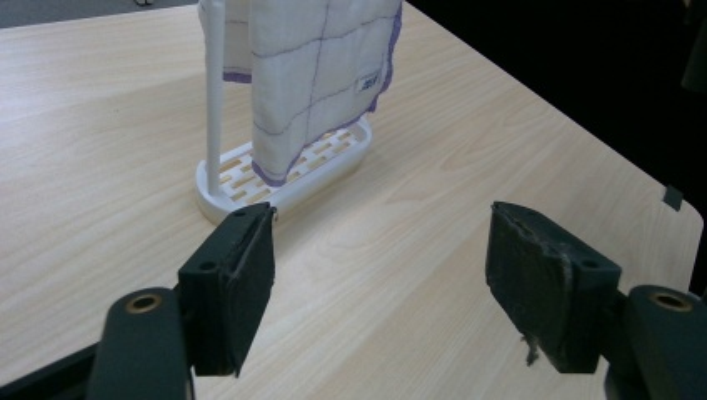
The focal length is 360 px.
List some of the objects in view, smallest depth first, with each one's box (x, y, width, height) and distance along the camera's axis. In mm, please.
1. white checkered towel: [223, 0, 179, 187], 201 mm
2. white plastic towel rack: [195, 0, 177, 223], 273 mm

